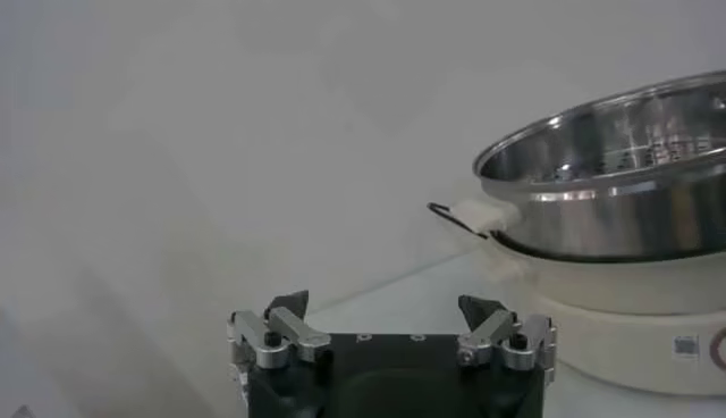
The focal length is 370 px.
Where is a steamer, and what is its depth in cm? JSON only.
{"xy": [613, 182], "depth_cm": 28.5}
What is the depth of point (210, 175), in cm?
59.9
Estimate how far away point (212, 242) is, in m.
0.623
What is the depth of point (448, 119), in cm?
63.2
